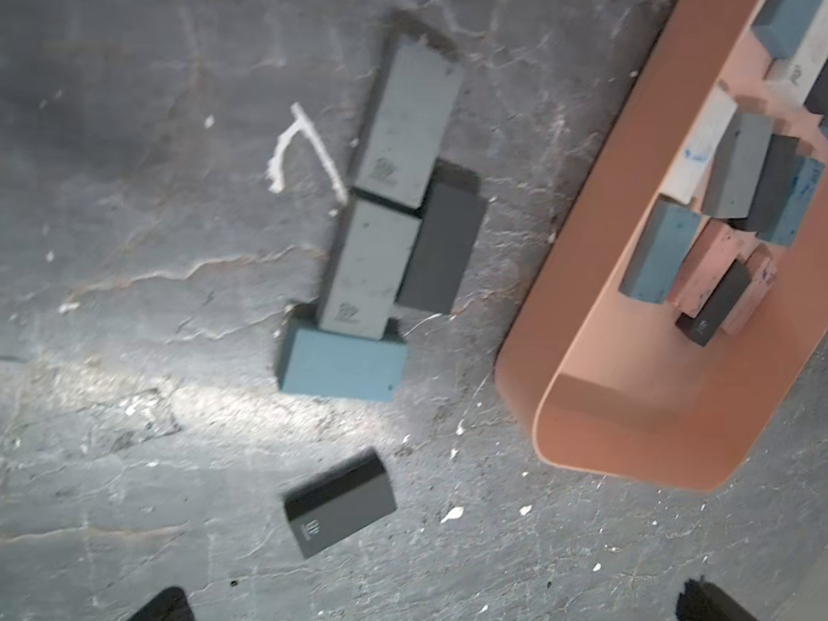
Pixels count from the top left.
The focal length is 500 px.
In a top-to-bottom list of what's in the photo, would the dark grey eraser near (344, 499) be placed after the dark block near (700, 327)?
yes
If the dark grey eraser near (344, 499) and the dark block near (700, 327) traded places in a tray, with the dark grey eraser near (344, 499) moving to where the dark block near (700, 327) is, which way in the image would the dark grey eraser near (344, 499) move, right or left?
right
Would it be false to say the dark grey eraser near (344, 499) is to the left of the dark block near (700, 327) from the camera's view?
no
